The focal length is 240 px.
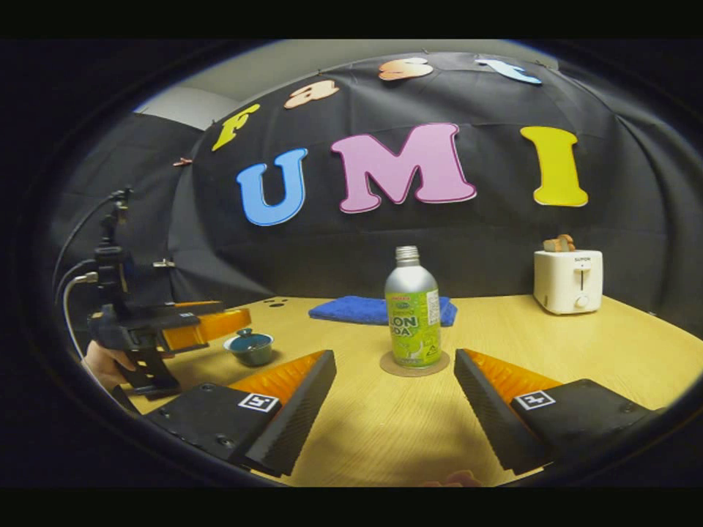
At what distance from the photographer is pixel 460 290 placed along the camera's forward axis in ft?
1.936

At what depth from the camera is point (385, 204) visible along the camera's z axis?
0.634 metres

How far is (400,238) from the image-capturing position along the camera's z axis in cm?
63.6

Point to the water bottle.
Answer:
(412, 318)

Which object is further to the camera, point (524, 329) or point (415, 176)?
point (415, 176)

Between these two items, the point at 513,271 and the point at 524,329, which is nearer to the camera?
the point at 524,329

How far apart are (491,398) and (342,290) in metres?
0.686

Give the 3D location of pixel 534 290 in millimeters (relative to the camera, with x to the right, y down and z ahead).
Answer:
(440, 64, 456)

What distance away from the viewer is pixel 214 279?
821 mm

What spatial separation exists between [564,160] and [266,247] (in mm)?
980

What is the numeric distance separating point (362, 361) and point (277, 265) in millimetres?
607

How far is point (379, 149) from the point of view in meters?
0.603

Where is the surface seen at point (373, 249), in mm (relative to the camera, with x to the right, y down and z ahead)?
(63, -45, 676)

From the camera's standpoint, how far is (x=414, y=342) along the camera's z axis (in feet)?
0.853

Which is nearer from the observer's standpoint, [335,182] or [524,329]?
[524,329]

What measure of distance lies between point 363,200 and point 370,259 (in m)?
0.192

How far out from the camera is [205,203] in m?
0.806

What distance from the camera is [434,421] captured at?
6.20 inches
